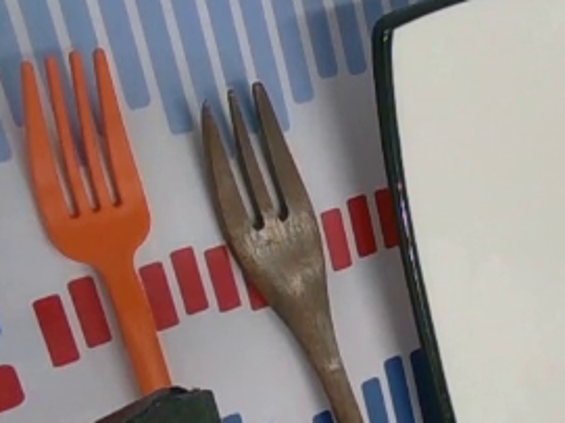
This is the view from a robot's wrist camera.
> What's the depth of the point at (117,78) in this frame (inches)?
8.8 in
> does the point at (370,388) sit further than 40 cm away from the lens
no
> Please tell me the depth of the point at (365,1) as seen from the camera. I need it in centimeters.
24.3 cm
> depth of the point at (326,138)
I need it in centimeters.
24.3 cm
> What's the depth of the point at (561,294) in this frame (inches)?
10.3 in
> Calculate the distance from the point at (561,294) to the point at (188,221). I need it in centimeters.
11.1 cm
